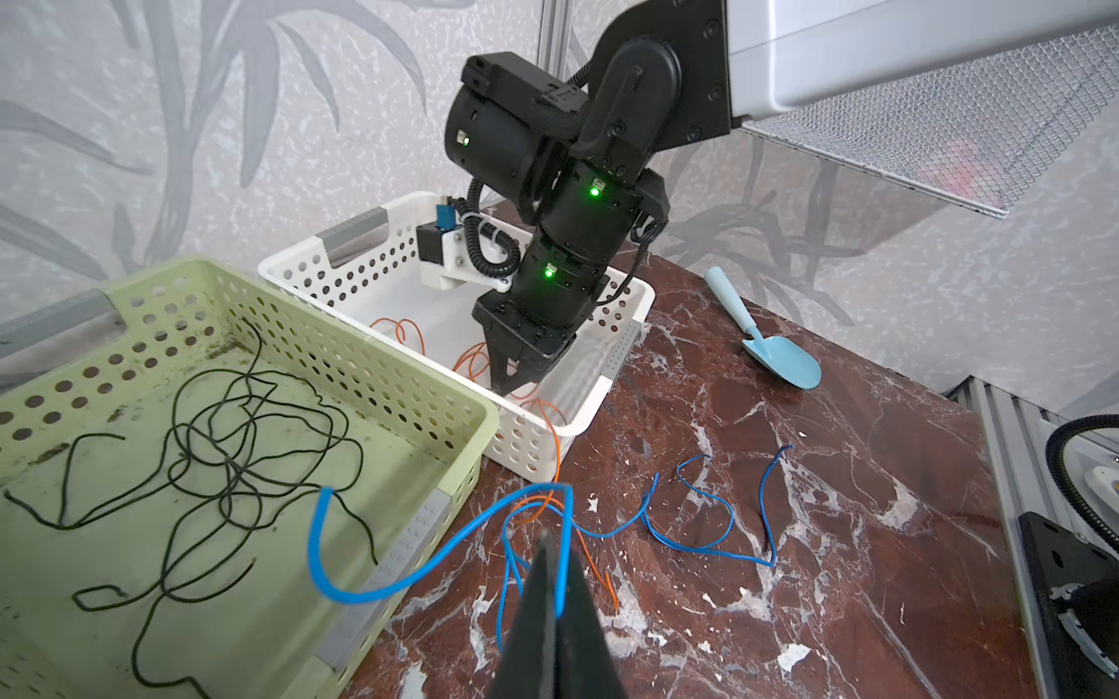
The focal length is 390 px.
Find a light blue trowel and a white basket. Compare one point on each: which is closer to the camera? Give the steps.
Light blue trowel: at (783, 357), depth ≈ 47.4 cm
White basket: at (367, 289), depth ≈ 42.6 cm
Compare the depths: 42.6 < 47.4
Closer: white basket
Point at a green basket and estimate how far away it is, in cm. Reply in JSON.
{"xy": [270, 642], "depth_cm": 22.1}
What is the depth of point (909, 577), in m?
0.315
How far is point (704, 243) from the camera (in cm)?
65.4
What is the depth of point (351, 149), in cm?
47.1
